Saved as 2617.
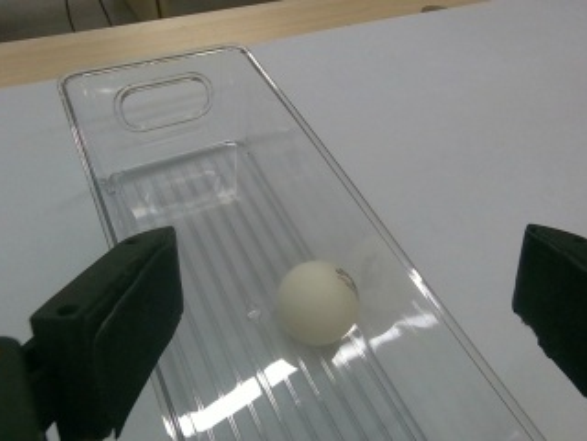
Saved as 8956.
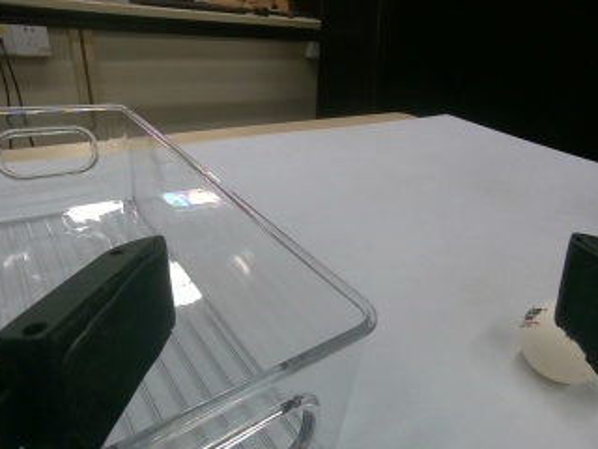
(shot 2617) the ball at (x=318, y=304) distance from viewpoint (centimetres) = 18.1
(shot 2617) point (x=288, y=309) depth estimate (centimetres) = 18.6
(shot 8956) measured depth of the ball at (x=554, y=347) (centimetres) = 17.9
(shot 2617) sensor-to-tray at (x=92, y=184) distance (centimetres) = 16.5
